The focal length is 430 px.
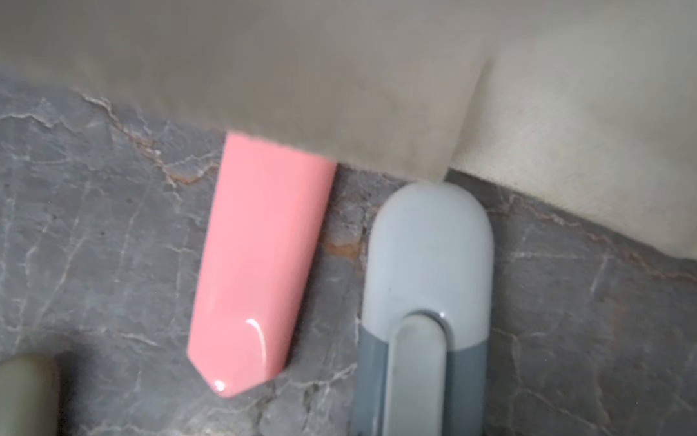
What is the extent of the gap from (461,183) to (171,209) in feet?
0.25

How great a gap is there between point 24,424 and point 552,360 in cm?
12.1

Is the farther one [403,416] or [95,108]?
[95,108]

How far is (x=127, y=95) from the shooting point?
0.12 meters

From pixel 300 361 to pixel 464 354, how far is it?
0.138 ft

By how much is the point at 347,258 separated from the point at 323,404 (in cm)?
3.3

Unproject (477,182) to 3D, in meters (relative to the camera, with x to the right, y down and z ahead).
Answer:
(0.032, -0.008, 0.103)

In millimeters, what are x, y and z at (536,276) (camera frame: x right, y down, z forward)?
(44, 13, 96)

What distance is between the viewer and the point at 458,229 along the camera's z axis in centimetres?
8.7

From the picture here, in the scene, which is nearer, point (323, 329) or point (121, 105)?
point (323, 329)

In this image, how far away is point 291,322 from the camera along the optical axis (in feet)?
0.34

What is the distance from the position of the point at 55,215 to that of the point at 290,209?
72 millimetres

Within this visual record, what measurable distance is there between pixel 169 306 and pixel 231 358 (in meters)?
0.03

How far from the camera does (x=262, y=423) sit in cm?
10.7

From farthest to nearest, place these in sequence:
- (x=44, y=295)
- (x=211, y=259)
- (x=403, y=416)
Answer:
(x=44, y=295)
(x=211, y=259)
(x=403, y=416)

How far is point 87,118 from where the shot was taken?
0.436ft

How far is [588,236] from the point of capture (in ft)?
0.31

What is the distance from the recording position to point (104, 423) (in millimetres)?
118

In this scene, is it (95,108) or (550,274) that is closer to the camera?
(550,274)

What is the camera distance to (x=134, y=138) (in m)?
0.13

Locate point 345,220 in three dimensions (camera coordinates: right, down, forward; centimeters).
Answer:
(0.0, 0.1, 11.0)

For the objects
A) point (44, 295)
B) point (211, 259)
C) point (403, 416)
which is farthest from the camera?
point (44, 295)

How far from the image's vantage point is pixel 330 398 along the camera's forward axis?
0.342 ft
